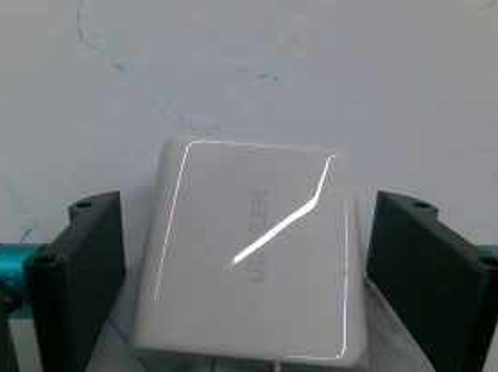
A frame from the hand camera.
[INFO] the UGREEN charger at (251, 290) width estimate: 4.4 cm.
